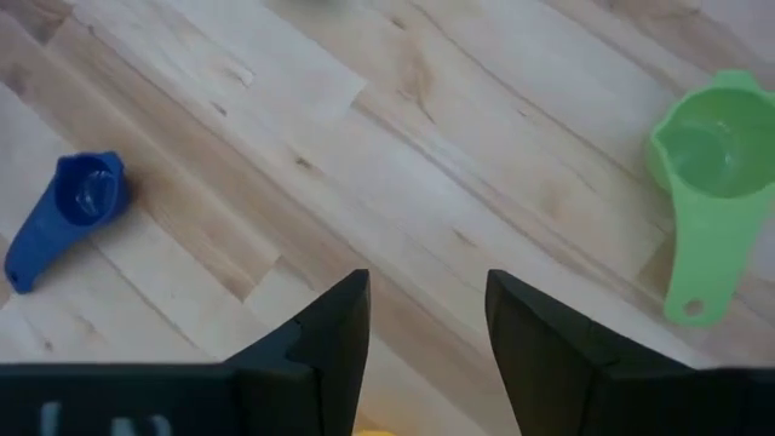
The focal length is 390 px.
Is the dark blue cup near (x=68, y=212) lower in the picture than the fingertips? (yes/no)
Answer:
no
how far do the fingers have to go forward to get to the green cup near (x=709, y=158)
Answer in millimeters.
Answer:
138 mm
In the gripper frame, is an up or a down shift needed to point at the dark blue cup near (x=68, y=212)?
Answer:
down
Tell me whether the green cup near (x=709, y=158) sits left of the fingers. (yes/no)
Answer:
no
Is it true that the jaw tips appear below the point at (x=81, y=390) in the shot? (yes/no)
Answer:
no
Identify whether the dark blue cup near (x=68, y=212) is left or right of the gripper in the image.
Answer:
left
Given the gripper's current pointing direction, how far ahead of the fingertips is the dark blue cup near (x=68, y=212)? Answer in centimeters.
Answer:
16 cm
